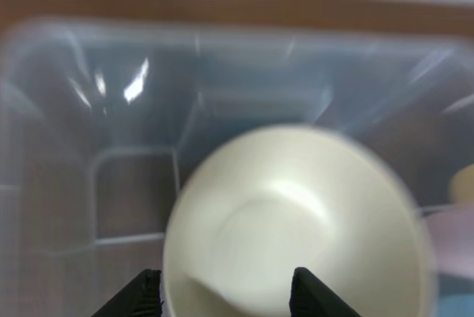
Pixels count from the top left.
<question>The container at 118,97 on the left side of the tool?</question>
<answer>Yes.</answer>
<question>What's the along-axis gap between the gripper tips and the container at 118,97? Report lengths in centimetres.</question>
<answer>Approx. 10.8 cm.</answer>
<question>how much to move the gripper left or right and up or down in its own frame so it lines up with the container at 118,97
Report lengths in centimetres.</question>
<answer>Left by 5.6 cm; up by 3.3 cm.</answer>
